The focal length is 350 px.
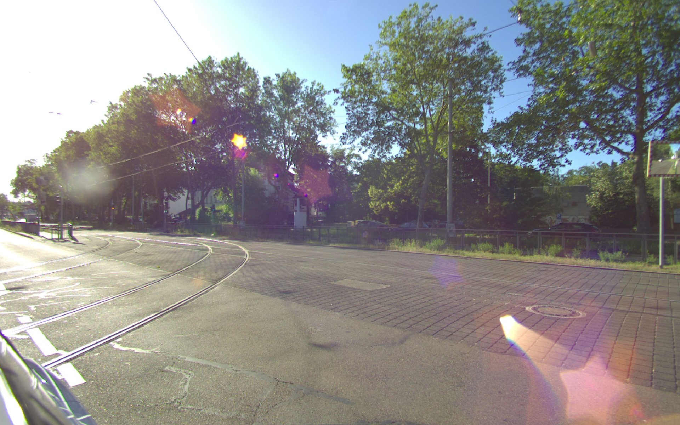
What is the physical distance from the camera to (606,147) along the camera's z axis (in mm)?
22906

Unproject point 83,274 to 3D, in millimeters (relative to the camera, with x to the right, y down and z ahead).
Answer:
(-6241, 1525, 8782)

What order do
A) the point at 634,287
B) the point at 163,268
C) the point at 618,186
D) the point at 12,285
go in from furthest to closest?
the point at 618,186 > the point at 163,268 > the point at 12,285 > the point at 634,287

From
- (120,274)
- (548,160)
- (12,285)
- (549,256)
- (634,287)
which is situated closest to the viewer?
(634,287)

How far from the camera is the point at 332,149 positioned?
60.2 m

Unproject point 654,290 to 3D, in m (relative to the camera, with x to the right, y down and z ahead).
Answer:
(6.01, 1.46, 6.65)

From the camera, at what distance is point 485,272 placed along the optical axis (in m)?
8.89

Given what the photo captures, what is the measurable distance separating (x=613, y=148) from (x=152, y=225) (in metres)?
55.0

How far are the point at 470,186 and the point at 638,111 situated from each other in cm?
2584

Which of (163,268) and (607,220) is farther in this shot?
(607,220)

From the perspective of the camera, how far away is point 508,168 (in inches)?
2680

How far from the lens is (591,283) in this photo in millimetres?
7381

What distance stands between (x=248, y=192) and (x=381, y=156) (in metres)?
40.1

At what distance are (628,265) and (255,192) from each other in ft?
203

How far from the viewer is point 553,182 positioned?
4648 cm

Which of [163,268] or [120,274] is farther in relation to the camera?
[163,268]

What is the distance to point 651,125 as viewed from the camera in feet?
62.2

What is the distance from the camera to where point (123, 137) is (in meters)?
46.0

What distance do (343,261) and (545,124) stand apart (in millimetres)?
15935

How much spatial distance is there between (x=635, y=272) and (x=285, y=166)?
1254 inches

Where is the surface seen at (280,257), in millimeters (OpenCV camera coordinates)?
(-1859, 1553, 12159)

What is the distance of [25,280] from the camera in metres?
8.06
